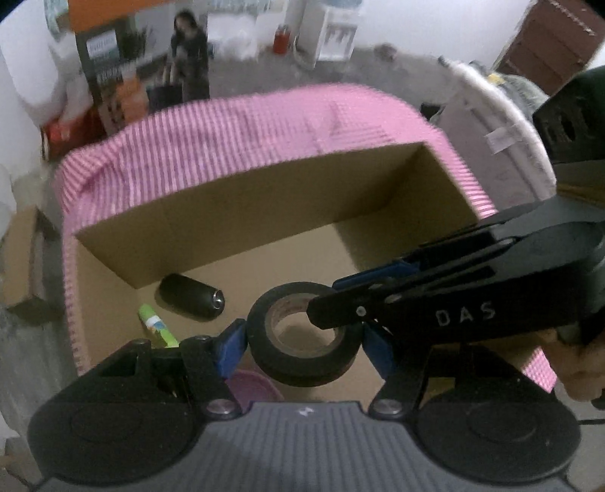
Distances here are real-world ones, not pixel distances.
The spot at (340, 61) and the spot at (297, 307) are 173.1 cm apart.
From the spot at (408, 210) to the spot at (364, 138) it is 15.1 cm.
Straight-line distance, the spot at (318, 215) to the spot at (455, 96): 60.9 cm.
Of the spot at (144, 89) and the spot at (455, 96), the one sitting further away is the spot at (144, 89).
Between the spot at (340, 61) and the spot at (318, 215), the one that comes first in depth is the spot at (318, 215).
